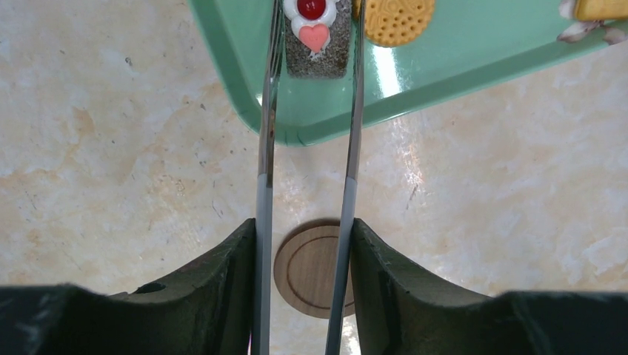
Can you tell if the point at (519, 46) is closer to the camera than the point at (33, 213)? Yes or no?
yes
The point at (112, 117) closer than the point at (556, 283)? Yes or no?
yes
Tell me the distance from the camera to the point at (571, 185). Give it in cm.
23.9 centimetres
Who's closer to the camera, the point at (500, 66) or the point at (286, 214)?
the point at (500, 66)
